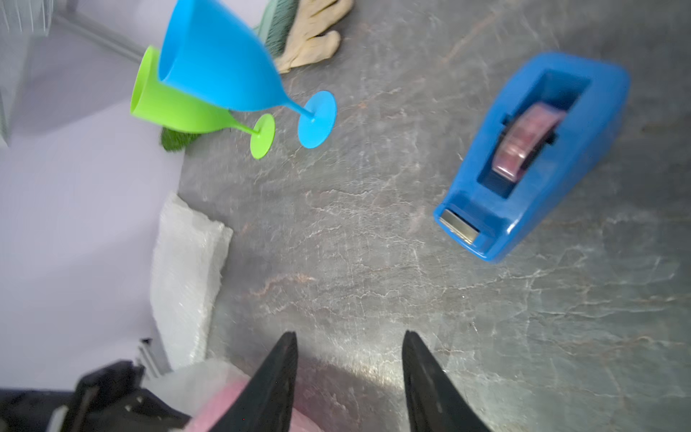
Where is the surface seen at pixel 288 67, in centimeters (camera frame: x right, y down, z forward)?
(-9.3, -21.1, 38.4)

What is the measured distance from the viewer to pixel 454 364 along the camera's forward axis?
0.609 feet

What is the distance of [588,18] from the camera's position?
166 mm

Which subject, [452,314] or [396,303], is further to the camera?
[396,303]

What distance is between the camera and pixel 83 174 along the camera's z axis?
585 mm

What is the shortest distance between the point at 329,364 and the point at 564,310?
0.693 feet

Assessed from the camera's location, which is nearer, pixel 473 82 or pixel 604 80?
pixel 604 80

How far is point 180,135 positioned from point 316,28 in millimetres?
482

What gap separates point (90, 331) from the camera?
601 millimetres

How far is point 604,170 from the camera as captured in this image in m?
0.15

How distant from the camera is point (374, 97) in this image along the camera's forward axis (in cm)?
27.4

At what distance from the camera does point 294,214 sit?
333 millimetres

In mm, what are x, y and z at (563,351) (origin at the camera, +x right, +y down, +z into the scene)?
(134, 82, 150)

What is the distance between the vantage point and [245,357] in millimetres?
354

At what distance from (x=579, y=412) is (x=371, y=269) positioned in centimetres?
16.1

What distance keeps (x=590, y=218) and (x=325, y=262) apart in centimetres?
22.8

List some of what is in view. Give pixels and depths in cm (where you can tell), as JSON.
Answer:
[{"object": "glove", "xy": [314, 40], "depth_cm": 34.7}, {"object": "blue tape dispenser", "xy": [535, 157], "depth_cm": 13.5}, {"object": "lime green wine glass", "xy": [168, 109]}]

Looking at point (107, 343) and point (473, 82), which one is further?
point (107, 343)
